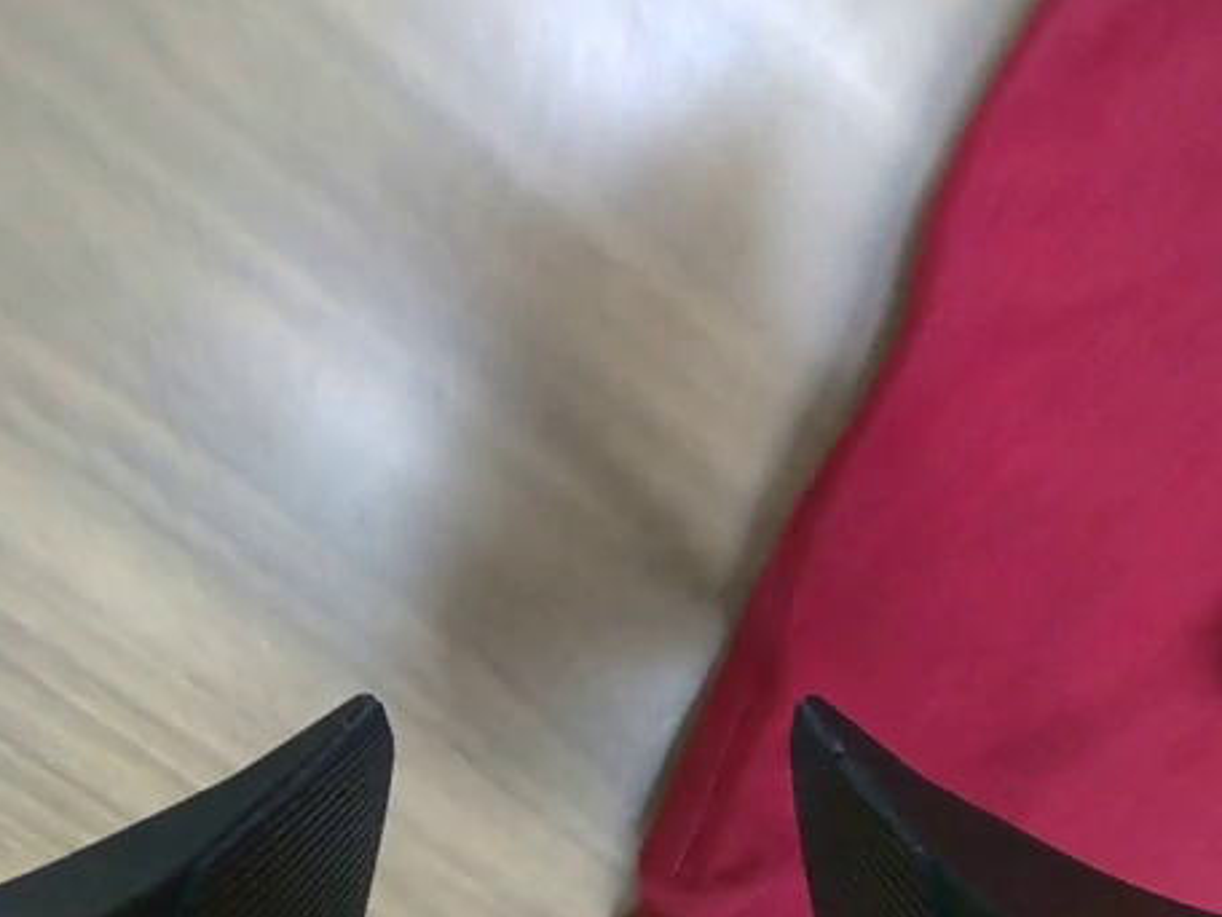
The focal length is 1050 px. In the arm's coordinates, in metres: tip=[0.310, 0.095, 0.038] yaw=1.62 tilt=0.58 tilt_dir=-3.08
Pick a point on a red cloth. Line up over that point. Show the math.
Red cloth: at (1132, 561)
Spot straight below the gripper: (590, 664)
Gap right in the image ≈ 0.084 m
Gap up in the image ≈ 0.019 m
Image right, in the arm's axes = (cos(yaw), sin(yaw)) = (cos(1.62), sin(1.62)) = (-0.049, 0.999)
Image up, in the arm's axes = (-sin(yaw), cos(yaw)) = (-0.999, -0.049)
Move = gap right × image right + gap up × image up = 0.084 × (-0.049, 0.999) + 0.019 × (-0.999, -0.049) = (-0.023, 0.083) m
Goal = tip + move = (0.310, 0.095) + (-0.023, 0.083) = (0.287, 0.178) m
Length of the move = √((-0.023)² + 0.083²) = 0.086 m
Lined up before the move (within 0.02 m)? 0.086 ≥ 0.02, so no
